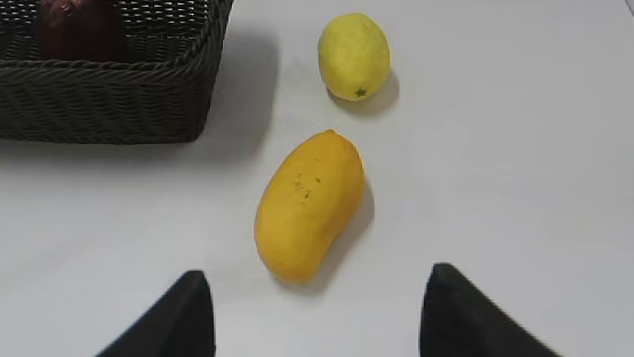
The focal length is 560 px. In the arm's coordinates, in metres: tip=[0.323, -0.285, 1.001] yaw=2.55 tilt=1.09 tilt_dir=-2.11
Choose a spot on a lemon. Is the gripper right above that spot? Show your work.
Lemon: at (355, 55)
Spot straight below the gripper: below the picture
Offset right in the picture ~ 0.021 m
Offset up in the picture ~ 0.308 m
Picture right, in the arm's axes = (cos(yaw), sin(yaw)) = (cos(2.55), sin(2.55)) = (-0.830, 0.558)
Picture up, in the arm's axes = (-sin(yaw), cos(yaw)) = (-0.558, -0.830)
Move = offset right * picture right + offset up * picture up = 0.021 * (-0.830, 0.558) + 0.308 * (-0.558, -0.830) = (-0.189, -0.244) m
Target = tip + move = (0.323, -0.285) + (-0.189, -0.244) = (0.134, -0.529) m
Length of the move = sqrt((-0.189)**2 + (-0.244)**2) = 0.309 m
Lined up (within 0.02 m)? 0.309 >= 0.02, so no
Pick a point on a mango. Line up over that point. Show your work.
Mango: at (309, 204)
Spot straight below the gripper: below the picture
Offset right in the picture ~ -0.018 m
Offset up in the picture ~ 0.164 m
Picture right, in the arm's axes = (cos(yaw), sin(yaw)) = (cos(2.55), sin(2.55)) = (-0.830, 0.558)
Picture up, in the arm's axes = (-sin(yaw), cos(yaw)) = (-0.558, -0.830)
Move = offset right * picture right + offset up * picture up = -0.018 * (-0.830, 0.558) + 0.164 * (-0.558, -0.830) = (-0.077, -0.146) m
Target = tip + move = (0.323, -0.285) + (-0.077, -0.146) = (0.246, -0.431) m
Length of the move = sqrt((-0.077)**2 + (-0.146)**2) = 0.165 m
Lined up before the move (within 0.02 m)? 0.165 >= 0.02, so no
